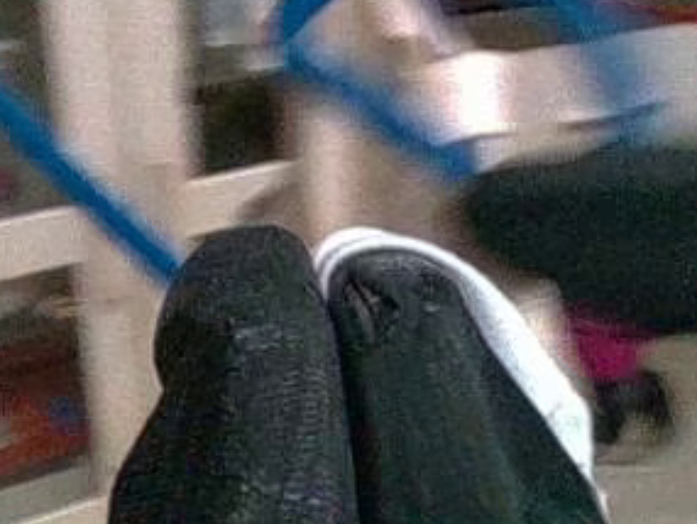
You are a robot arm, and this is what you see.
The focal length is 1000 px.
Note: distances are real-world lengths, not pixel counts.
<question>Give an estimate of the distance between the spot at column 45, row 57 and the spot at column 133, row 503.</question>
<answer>Somewhere around 89.2 cm.</answer>
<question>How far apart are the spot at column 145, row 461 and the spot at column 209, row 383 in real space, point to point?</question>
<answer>It comes to 0.7 cm.</answer>
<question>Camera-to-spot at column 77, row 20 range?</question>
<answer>Somewhere near 86.2 cm.</answer>
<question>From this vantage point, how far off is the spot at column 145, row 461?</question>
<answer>About 6.4 cm.</answer>
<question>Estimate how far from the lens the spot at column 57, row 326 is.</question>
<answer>Somewhere near 100.6 cm.</answer>
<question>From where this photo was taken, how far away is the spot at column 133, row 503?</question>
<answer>It's 6.2 cm away.</answer>
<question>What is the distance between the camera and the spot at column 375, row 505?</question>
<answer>Estimated at 6.4 cm.</answer>
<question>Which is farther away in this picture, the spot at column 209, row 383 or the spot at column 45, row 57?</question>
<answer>That would be the spot at column 45, row 57.</answer>
